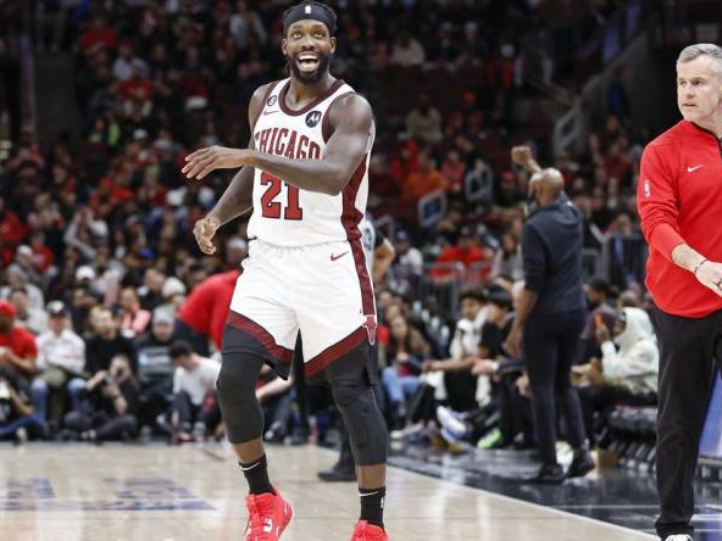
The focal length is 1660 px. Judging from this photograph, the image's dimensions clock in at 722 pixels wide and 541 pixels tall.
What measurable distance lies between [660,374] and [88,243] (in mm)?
15975

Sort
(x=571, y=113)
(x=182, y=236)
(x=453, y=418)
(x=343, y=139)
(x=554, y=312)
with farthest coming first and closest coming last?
(x=571, y=113)
(x=182, y=236)
(x=453, y=418)
(x=554, y=312)
(x=343, y=139)

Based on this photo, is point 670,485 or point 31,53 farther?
point 31,53

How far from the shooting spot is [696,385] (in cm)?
600

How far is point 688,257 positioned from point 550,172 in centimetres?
419

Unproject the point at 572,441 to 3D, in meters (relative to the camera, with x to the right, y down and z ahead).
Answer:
(1.28, 1.03, 10.02)

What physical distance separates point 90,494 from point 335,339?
339cm

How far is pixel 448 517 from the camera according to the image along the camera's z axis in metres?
7.76

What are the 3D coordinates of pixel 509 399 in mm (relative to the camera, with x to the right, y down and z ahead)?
(1155, 1003, 12943)

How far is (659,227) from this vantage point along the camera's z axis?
19.2 feet

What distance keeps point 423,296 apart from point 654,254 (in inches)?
537

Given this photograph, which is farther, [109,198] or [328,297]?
[109,198]

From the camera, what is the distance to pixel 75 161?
85.5 ft

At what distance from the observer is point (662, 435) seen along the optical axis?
608cm

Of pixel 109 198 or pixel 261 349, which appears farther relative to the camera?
pixel 109 198

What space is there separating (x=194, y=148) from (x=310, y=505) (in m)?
18.1

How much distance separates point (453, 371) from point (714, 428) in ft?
15.0

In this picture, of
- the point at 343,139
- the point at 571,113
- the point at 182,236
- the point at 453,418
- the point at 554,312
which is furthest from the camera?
the point at 571,113

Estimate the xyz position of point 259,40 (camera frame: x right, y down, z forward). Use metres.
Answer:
(-1.79, -4.03, 29.06)

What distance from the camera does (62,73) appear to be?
3036cm

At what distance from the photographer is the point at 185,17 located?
1168 inches

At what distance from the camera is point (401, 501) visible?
8581 millimetres

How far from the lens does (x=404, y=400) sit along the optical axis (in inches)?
628
